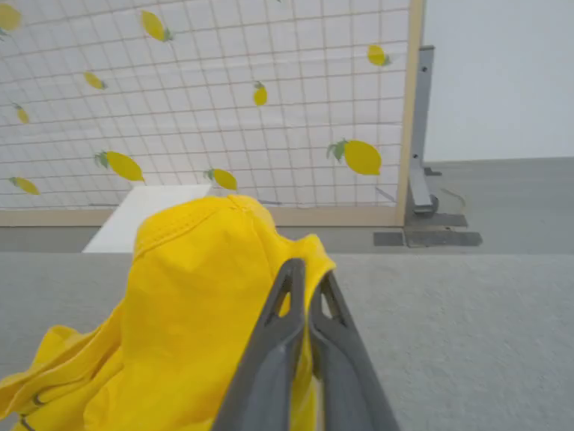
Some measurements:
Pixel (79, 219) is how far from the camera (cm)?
The scene depth at pixel (79, 219) is 110.1 cm.
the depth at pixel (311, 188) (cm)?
Pixel (311, 188) appears at a camera distance of 89.1 cm.
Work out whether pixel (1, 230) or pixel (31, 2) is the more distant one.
Of pixel (1, 230) and pixel (31, 2), the one farther from the camera is pixel (1, 230).
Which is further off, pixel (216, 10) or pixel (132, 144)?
Measured from the camera, the farther of pixel (216, 10) and pixel (132, 144) is pixel (132, 144).
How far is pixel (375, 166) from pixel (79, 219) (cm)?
The straight-line distance between pixel (375, 166) and pixel (79, 219) is 86.2 cm.
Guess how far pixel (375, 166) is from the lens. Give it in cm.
Pixel (375, 166) is at a depth of 82.2 cm.
